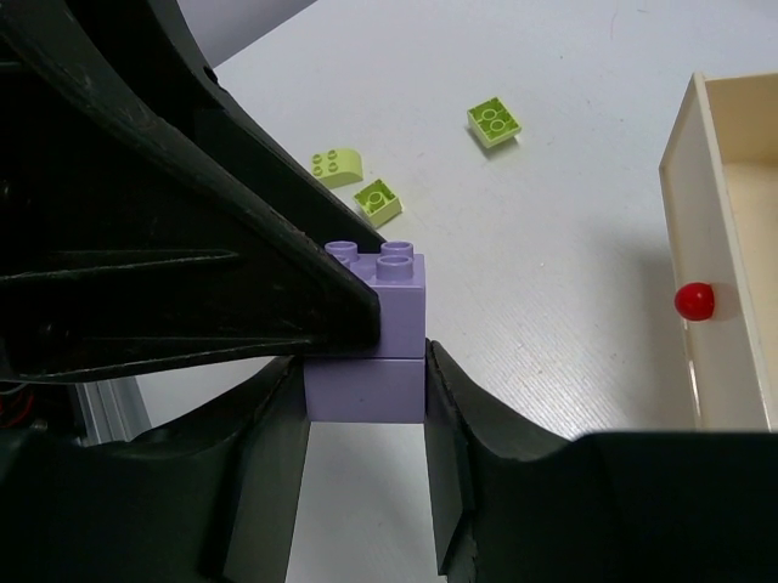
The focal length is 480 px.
Of the lime-yellow lego at x=379, y=203 and the red knob at x=695, y=303, the shallower in depth is the red knob.
Width-wise, the lime-yellow lego at x=379, y=203 comes in at 31 mm.
A string stretched from the red knob at x=695, y=303 to the lime-yellow lego at x=379, y=203 would measure 273 mm.
